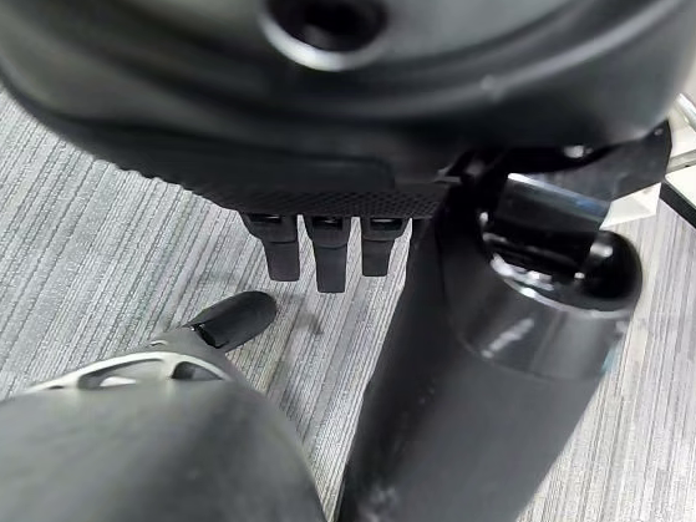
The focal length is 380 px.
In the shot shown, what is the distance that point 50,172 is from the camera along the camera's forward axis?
56.2 cm

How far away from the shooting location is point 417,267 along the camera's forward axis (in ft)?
0.275

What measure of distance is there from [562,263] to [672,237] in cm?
129.6

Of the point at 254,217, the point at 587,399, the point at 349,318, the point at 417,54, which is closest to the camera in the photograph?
the point at 417,54

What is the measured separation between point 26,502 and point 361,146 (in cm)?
14.6

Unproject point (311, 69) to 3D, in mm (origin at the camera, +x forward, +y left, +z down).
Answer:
(54, 5, -26)

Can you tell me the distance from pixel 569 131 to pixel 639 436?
120.6 cm

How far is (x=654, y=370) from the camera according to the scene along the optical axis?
951 mm

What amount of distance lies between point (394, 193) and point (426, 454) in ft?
0.198

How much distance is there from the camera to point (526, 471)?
0.259 feet

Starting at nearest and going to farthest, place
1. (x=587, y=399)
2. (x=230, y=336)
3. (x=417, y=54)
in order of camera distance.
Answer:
(x=417, y=54), (x=587, y=399), (x=230, y=336)

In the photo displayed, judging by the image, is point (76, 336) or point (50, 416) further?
point (76, 336)

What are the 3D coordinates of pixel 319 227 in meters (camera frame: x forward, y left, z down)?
(0.130, 0.010, -0.011)

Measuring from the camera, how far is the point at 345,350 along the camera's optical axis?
2.200 ft

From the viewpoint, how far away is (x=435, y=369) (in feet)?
0.263

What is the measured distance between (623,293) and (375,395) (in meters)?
0.063

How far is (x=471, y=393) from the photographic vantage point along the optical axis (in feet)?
0.247

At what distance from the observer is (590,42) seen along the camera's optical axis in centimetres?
4.8

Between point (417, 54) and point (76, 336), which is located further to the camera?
point (76, 336)

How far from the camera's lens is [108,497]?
0.403ft

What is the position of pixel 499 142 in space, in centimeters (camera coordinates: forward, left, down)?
(6.2, -2.5, -1.9)

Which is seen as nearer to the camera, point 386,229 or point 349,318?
point 386,229

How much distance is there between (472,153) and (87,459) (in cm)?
13.6
